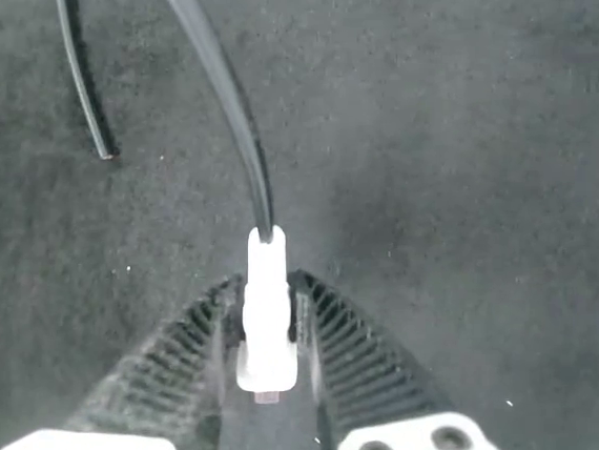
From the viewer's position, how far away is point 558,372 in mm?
186

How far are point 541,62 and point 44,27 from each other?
0.564 feet

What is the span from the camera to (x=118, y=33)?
0.526ft

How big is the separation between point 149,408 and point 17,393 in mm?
117

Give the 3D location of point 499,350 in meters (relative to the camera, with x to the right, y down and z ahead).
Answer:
(0.077, 0.048, 0.183)

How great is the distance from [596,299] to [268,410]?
0.433 ft

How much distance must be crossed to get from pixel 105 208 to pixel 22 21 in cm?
6.6

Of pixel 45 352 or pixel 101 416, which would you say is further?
pixel 45 352

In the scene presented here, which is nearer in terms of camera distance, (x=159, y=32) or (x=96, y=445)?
(x=96, y=445)

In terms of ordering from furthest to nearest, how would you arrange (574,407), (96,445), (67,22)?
(574,407) > (67,22) > (96,445)

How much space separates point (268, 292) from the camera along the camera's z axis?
0.120 meters

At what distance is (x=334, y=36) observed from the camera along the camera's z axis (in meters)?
0.166

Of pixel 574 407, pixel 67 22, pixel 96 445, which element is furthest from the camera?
pixel 574 407

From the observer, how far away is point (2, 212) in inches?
6.43

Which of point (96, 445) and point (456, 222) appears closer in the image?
point (96, 445)

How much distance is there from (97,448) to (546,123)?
0.569 ft

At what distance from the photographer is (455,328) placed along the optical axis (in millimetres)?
181

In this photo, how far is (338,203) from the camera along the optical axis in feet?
0.565

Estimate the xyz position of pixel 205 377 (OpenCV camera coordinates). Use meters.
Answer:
(-0.018, 0.029, 0.092)

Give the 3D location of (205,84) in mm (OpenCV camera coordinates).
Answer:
(-32, -48, 164)

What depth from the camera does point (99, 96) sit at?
0.162 m

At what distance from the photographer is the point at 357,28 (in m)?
0.166

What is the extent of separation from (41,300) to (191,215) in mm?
60
